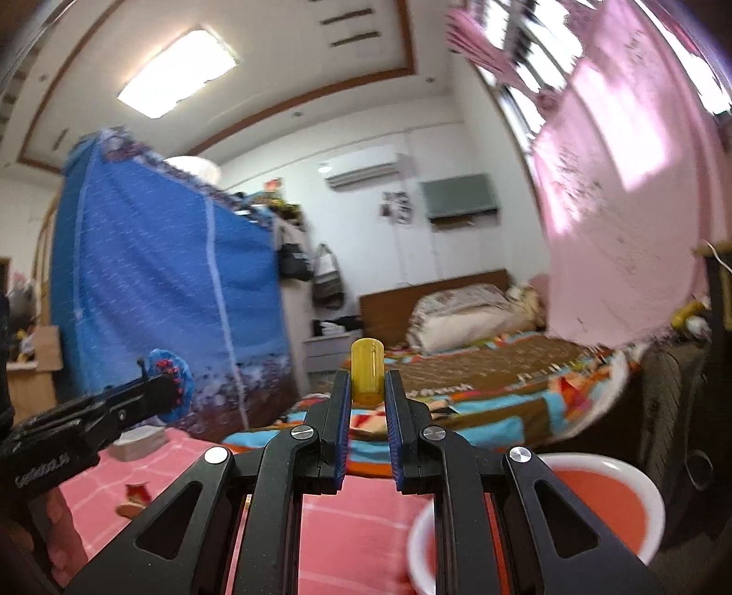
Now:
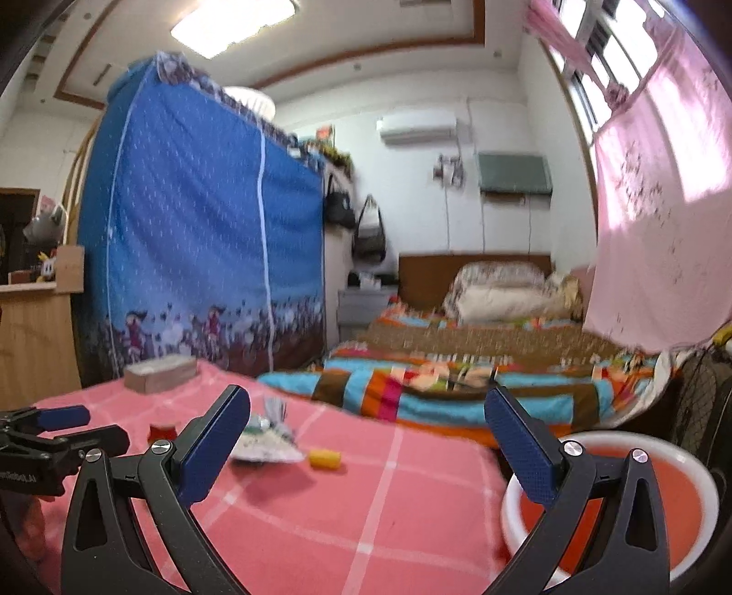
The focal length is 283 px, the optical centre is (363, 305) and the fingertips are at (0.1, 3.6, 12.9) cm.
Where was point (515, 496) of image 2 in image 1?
[424, 528]
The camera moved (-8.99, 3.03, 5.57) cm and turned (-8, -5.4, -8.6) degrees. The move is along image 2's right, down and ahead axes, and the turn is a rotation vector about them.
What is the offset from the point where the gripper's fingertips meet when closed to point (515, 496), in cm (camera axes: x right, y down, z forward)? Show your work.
In image 1: (424, 528)
Lens distortion: too large to triangulate
Depth ≈ 18.9 cm
Right of the camera ≈ 14.2 cm
Down from the camera ≈ 17.8 cm
From the fingertips = (right, down, depth) − fingertips = (14.2, 17.8, 18.9) − (0.1, 3.6, 12.9) = (14.1, 14.2, 6.0) cm
Between the fingers? no
